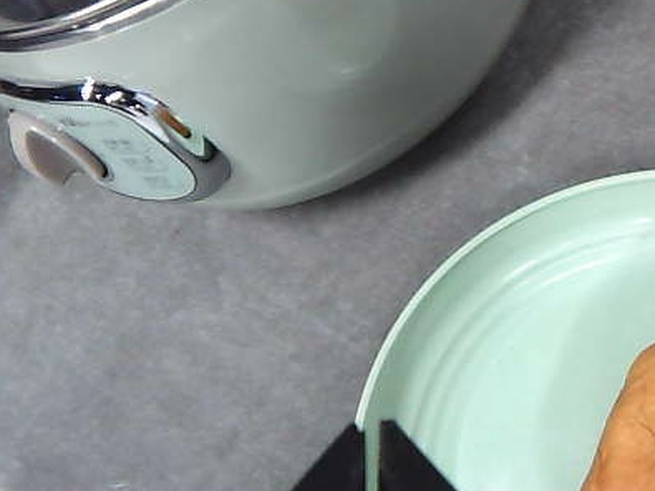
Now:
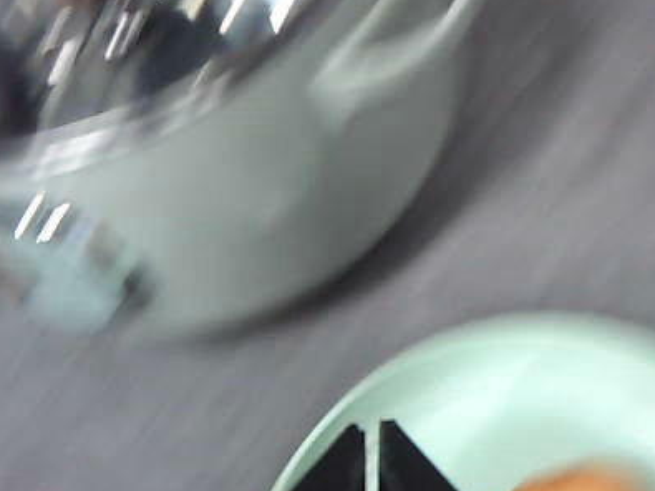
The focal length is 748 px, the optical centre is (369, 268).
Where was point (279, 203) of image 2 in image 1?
[355, 53]
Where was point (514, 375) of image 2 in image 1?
[633, 233]
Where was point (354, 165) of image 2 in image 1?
[438, 0]
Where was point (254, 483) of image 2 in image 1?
[353, 357]
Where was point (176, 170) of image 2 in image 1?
[236, 22]
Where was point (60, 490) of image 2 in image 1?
[165, 367]
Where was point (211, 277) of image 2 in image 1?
[289, 145]
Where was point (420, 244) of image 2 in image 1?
[520, 92]
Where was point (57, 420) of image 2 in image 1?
[155, 300]
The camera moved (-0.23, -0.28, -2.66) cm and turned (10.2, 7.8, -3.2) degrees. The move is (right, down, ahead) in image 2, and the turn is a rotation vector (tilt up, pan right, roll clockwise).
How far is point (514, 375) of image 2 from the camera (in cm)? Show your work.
In image 1: (633, 233)
Lens distortion: small
Without the rotation = (633, 233) rotated by (-10.2, -7.8, 3.2) degrees = (523, 377)
Shift in x = 523 - 514 = 9 px, too small to triangulate
Depth: about 29.8 cm
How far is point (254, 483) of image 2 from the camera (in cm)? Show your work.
In image 1: (353, 357)
Lens distortion: small
Without the rotation = (353, 357) rotated by (-10.2, -7.8, 3.2) degrees = (238, 495)
Shift in x = 238 - 254 = -16 px
Pixels from centre = 238 - 369 = -131 px
Depth = (focal length * move right - pixels from centre * move ahead) / shift = (748 * (-0.23) - (-131) * (-2.66)) / (-16) = (-172.04 - 348.46) / (-16) = -520.5 / (-16) = 32.5 cm
